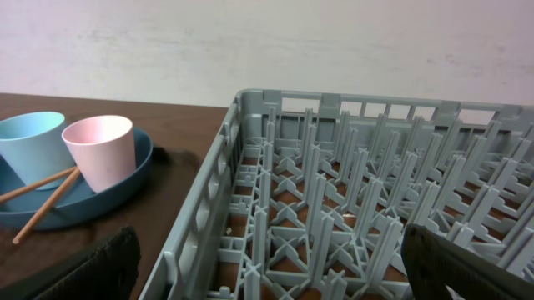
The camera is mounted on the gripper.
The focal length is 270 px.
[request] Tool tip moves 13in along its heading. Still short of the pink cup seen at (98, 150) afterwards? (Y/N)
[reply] N
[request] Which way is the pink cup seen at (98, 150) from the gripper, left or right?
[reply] left
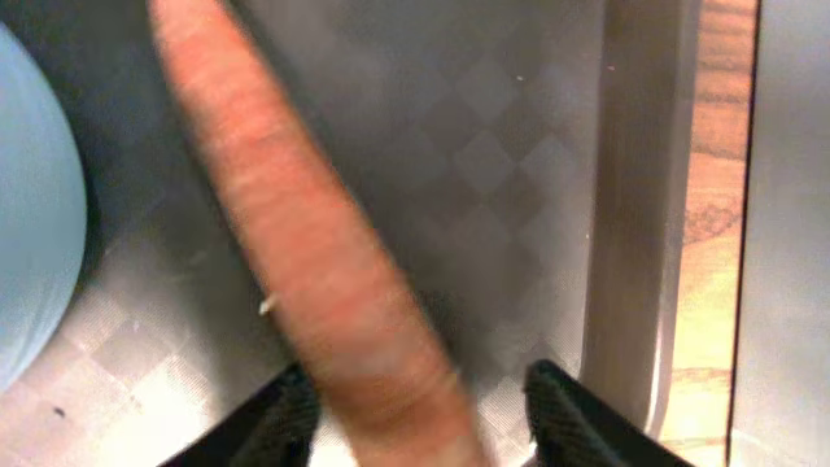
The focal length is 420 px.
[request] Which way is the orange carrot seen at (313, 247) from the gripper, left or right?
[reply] left
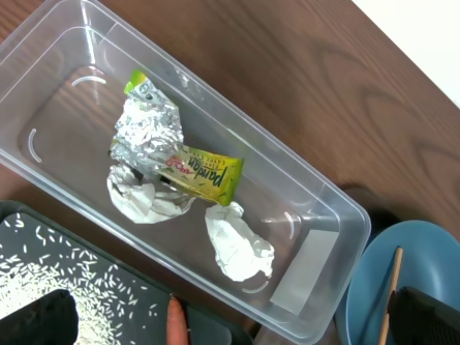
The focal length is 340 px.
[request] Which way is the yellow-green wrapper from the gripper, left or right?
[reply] left
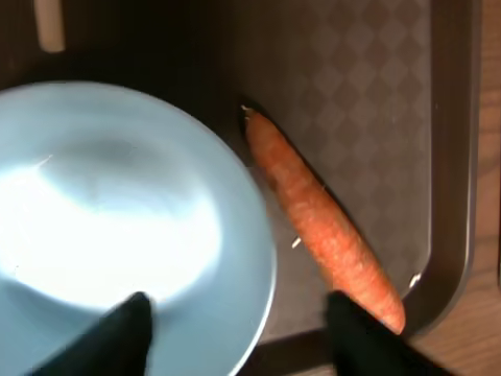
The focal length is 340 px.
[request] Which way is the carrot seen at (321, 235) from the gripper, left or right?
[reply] right
